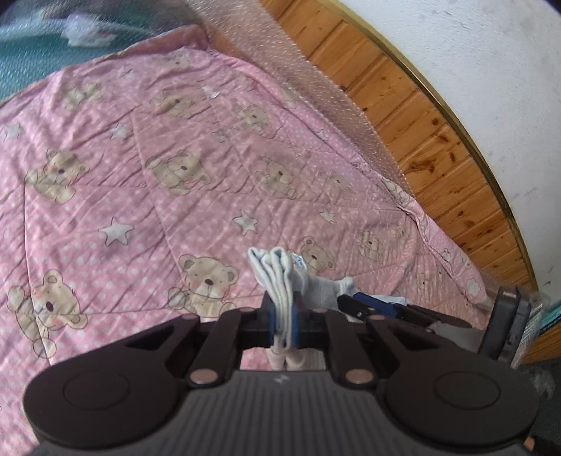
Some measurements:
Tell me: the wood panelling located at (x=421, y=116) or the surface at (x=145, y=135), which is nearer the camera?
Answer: Looks like the surface at (x=145, y=135).
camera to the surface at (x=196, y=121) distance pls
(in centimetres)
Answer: It's about 30.8 centimetres away.
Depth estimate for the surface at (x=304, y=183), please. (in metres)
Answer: The camera is 0.366 metres from the surface at (x=304, y=183).
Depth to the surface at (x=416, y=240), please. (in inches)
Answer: Estimated at 19.9 inches.
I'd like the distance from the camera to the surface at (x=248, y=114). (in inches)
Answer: I'd estimate 15.2 inches.
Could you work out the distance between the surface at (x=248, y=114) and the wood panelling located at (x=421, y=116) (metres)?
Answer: Best guess: 0.324 metres.
